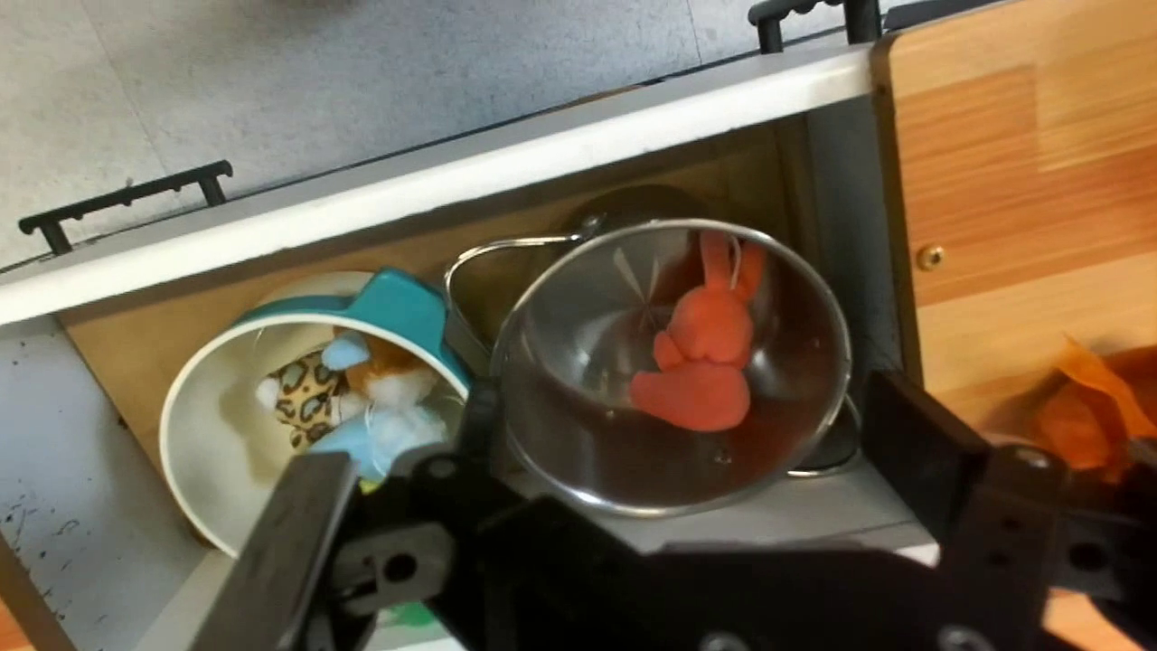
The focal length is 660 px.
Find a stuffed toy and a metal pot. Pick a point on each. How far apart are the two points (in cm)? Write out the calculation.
Stuffed toy: pixel (307, 396), depth ≈ 27.0 cm
Metal pot: pixel (636, 467), depth ≈ 27.7 cm
Gap in the image plane ≈ 13.8 cm
Depth gap = 27.7 - 27.0 = 0.7 cm
Straight-line distance = √(gap in the image plane² + depth gap²) = √(13.8² + 0.7²) = 13.8 cm
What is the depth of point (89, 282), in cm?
21.2
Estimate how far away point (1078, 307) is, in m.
0.19
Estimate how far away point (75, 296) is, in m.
0.21
